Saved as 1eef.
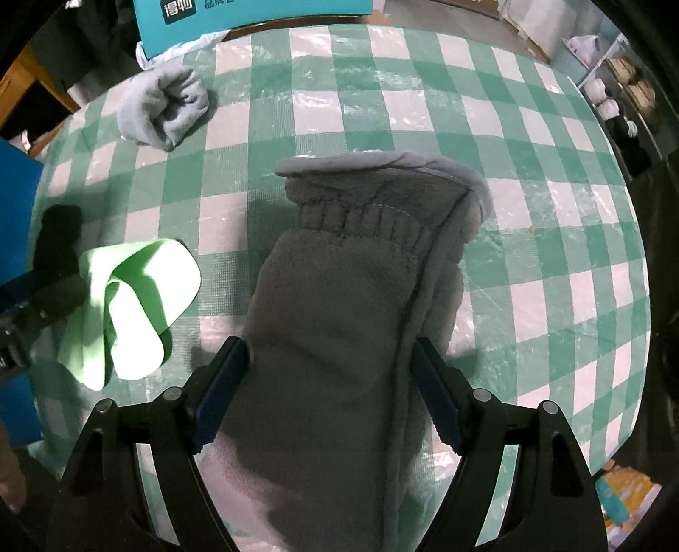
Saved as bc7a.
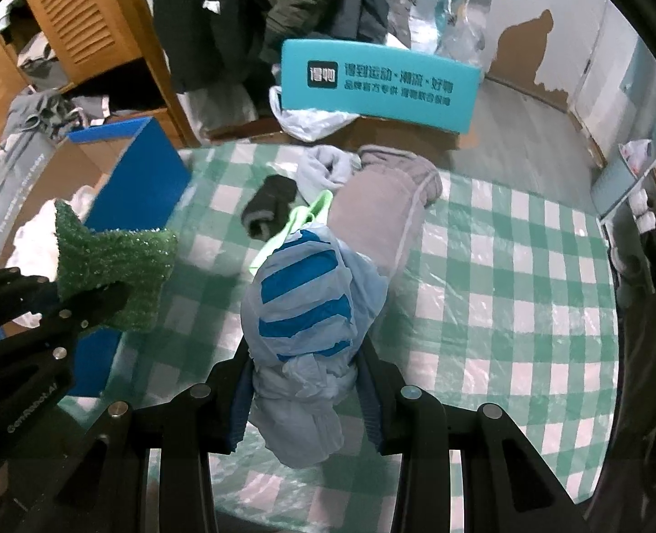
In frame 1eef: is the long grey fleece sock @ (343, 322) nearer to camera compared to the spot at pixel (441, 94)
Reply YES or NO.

YES.

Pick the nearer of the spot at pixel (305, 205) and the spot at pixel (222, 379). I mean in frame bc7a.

The spot at pixel (222, 379).

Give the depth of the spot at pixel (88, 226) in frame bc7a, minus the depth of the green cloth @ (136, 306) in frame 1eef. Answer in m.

0.058 m.

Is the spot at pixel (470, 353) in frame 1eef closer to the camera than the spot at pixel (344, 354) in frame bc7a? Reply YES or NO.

NO.

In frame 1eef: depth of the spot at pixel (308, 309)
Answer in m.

0.108 m.

